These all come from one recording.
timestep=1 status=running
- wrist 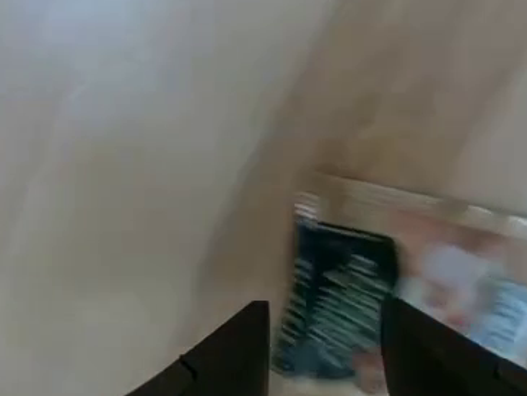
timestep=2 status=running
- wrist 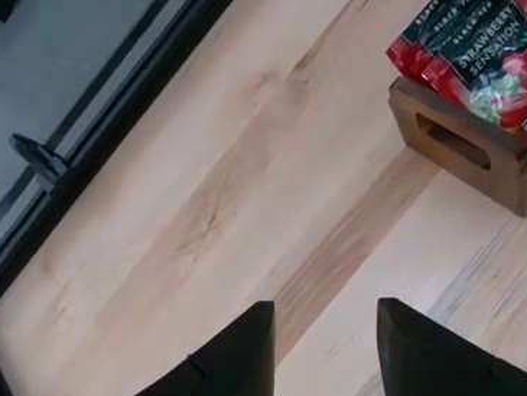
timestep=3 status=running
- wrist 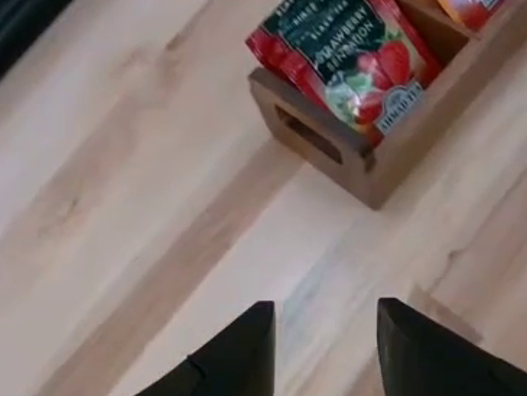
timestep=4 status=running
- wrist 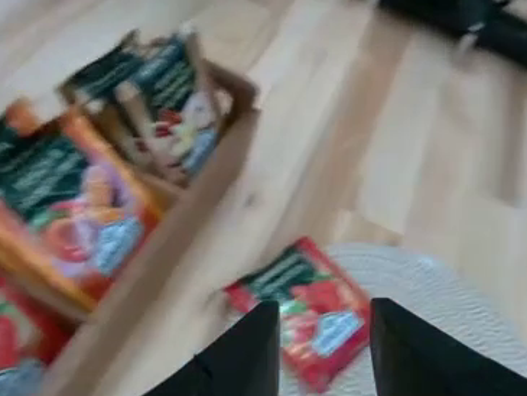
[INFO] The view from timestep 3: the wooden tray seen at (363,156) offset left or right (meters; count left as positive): -0.02
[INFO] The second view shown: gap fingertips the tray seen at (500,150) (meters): 0.12
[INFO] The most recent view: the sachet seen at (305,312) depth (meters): 0.25
